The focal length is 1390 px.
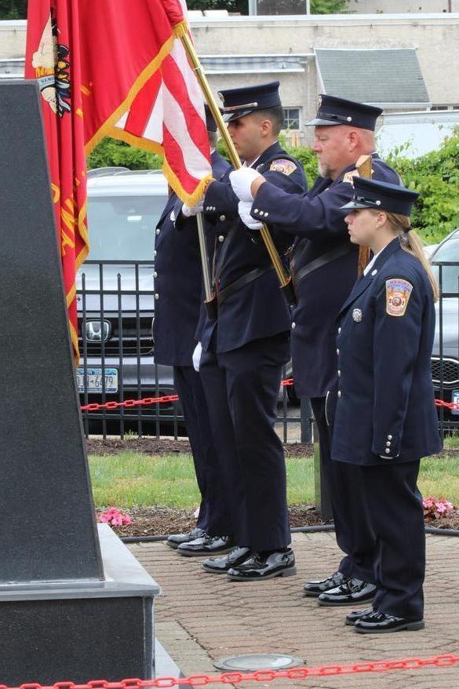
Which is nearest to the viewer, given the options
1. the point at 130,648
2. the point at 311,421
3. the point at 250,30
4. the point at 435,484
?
the point at 130,648

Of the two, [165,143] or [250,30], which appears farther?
[250,30]

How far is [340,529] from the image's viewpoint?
21.6 ft

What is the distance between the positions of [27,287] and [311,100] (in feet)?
109

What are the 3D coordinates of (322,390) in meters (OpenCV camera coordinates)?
(0.44, 0.22, 6.54)

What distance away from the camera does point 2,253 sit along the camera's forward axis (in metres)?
5.12

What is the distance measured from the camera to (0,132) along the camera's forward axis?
203 inches

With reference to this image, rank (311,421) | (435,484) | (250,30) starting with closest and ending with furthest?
(435,484) < (311,421) < (250,30)

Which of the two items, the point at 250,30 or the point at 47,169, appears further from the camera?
the point at 250,30

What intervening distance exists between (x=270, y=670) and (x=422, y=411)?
141 centimetres

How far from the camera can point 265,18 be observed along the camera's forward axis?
37.5 m

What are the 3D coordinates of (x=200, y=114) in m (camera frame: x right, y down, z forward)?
(-0.13, -1.07, 6.46)

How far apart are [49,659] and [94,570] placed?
0.35 meters

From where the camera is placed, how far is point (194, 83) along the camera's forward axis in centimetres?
643

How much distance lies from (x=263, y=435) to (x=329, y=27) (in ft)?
108

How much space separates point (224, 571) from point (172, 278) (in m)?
1.68

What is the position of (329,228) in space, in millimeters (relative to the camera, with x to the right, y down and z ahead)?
(455, -524, 6310)

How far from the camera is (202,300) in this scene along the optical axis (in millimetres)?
7589

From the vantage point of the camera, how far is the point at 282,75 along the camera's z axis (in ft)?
123

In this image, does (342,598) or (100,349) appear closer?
(342,598)

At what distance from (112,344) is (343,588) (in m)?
5.30

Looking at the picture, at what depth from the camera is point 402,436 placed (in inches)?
229

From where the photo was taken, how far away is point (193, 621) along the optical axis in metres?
6.13
